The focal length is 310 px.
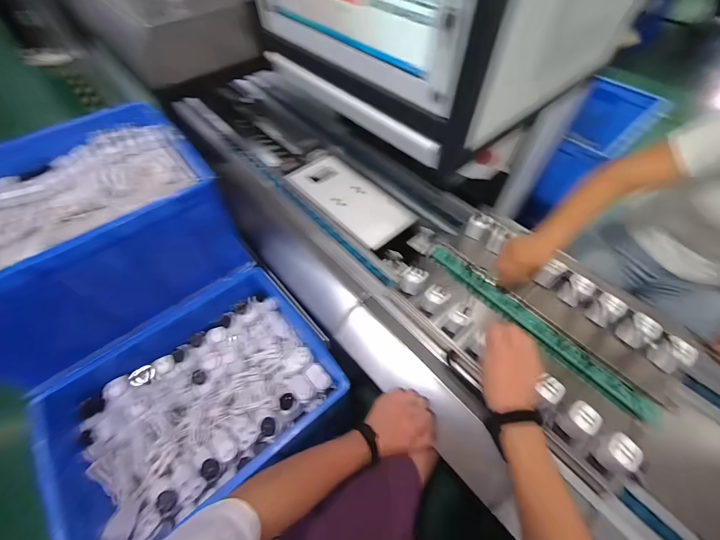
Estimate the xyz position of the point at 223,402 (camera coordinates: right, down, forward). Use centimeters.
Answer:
(-31.8, 30.9, 71.4)

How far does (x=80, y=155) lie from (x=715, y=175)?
133.1 centimetres

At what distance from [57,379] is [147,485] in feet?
0.96

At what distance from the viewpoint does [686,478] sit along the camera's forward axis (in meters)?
0.51

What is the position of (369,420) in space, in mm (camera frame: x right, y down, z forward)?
(17, 288, 586)

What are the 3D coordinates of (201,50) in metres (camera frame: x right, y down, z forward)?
(-0.487, -0.672, 0.937)

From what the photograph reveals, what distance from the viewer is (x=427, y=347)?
24.32 inches

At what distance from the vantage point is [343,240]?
2.615 ft

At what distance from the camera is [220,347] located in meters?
0.77

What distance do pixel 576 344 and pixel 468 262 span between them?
25.6 cm

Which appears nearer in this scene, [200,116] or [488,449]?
[488,449]

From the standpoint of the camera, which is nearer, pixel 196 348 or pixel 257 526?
pixel 257 526

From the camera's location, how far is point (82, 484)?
0.63m

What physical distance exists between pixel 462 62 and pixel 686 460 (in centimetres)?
74.7

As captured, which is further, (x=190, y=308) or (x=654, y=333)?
(x=190, y=308)

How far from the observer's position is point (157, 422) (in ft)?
2.19

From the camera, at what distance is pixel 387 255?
788mm

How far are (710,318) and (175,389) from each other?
126.6cm

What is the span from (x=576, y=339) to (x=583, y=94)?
70.2cm

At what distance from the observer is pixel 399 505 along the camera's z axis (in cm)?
53.1

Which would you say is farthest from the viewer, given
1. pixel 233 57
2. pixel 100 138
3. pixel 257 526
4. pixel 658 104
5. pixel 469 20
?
pixel 658 104

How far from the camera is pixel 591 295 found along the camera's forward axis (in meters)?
0.61

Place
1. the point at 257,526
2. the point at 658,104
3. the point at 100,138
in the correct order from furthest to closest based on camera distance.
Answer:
the point at 658,104, the point at 100,138, the point at 257,526
